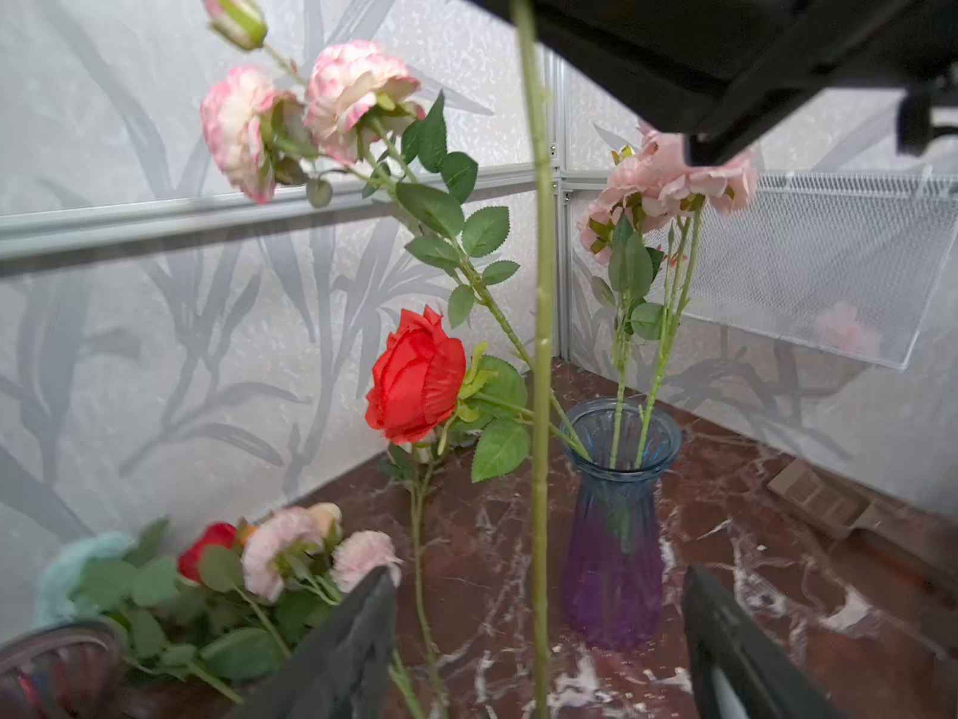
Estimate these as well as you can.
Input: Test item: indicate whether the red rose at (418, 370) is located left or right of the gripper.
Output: Left.
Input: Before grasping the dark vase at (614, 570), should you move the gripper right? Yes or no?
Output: Yes.
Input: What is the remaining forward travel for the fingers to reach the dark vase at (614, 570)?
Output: 18.5 cm.
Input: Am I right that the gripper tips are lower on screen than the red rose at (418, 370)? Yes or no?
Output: Yes.
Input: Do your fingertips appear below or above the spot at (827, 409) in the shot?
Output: Below.
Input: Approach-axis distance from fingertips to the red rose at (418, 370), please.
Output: 14.6 cm.
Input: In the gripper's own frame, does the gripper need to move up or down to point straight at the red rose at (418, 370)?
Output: Down.
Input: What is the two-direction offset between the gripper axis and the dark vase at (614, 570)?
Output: 7.2 cm to the right; 23.8 cm down.
